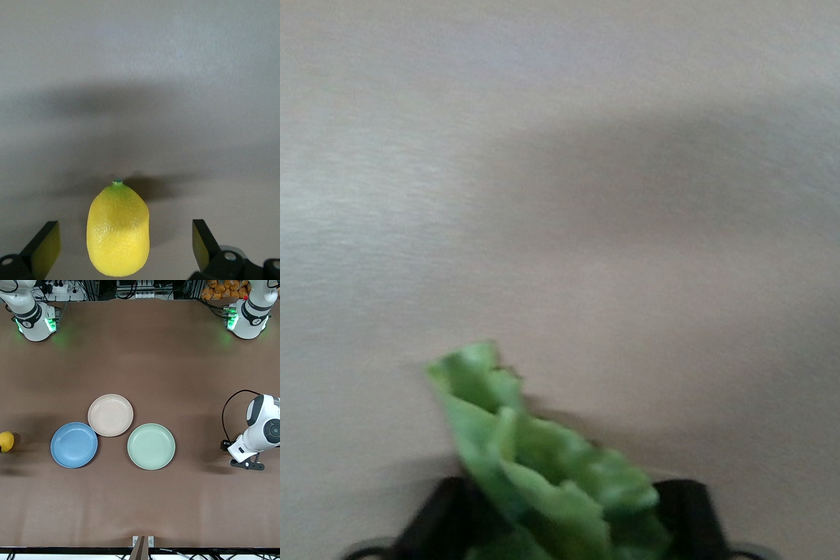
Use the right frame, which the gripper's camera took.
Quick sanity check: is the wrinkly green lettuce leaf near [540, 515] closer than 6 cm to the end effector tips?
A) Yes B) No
A) Yes

